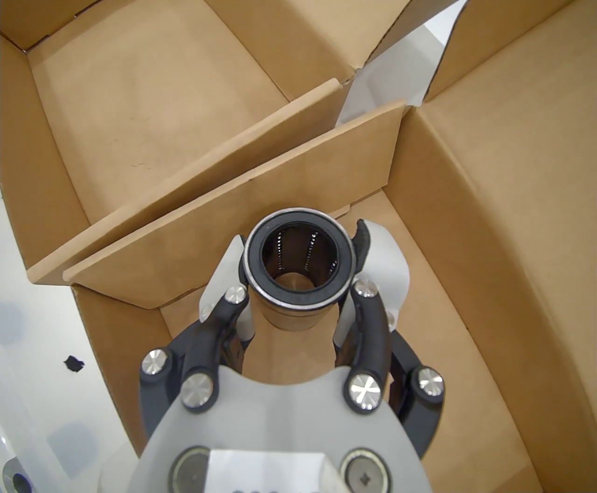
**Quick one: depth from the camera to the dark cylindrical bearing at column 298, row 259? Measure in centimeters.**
I'd estimate 13.7cm.

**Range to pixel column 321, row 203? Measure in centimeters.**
14.9cm.

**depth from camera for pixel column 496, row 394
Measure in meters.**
0.144m or so.

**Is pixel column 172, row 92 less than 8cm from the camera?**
no

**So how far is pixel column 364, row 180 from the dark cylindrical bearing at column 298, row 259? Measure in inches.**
My estimate is 2.7in.

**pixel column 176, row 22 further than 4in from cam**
yes

